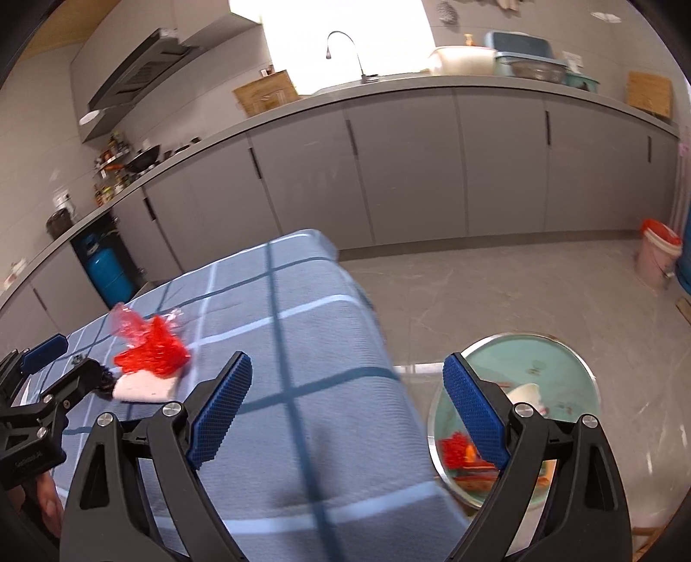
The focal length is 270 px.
how far is the green trash bin seen at column 562, row 359 from the white cup seen at column 527, row 396 in real life
Roughly is fine.
Answer:
8cm.
how far is the wrapper seen at column 151, row 348 from the spot at pixel column 323, row 153 in real life
Roughly is fine.
Answer:
96cm.
how far is the spot at pixel column 559, row 296 from the spot at pixel column 200, row 376 in real life
Roughly is fine.
Answer:
110cm.
how far is the spot at pixel column 188, row 359 from the spot at pixel column 406, row 419 in real life
Roughly is fine.
Answer:
23cm.
how far is the spot at pixel column 314, row 137 from the spot at pixel column 342, row 254 in real life
Roughly is fine.
Answer:
56cm.
So how far away from us is the spot at pixel column 314, row 137 in this picture? Roughly is fine.
Answer:
93cm.
Which sits in front relative to the camera, the white cup seen at column 527, row 396 or the green trash bin seen at column 562, row 359?
Answer:
The green trash bin.
Is the spot at pixel column 188, row 359 or the spot at pixel column 342, row 254 the nearer one?
Answer:
The spot at pixel column 188, row 359.
